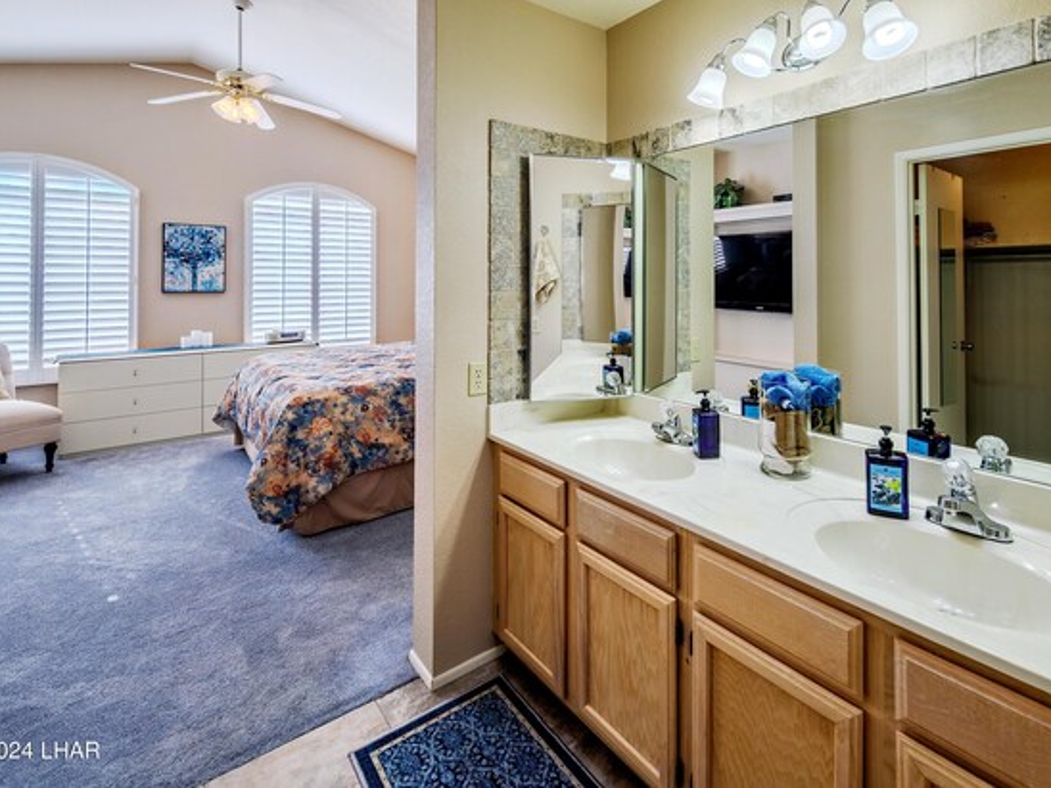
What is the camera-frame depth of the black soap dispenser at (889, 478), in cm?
123.9
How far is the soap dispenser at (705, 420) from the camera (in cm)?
172.3
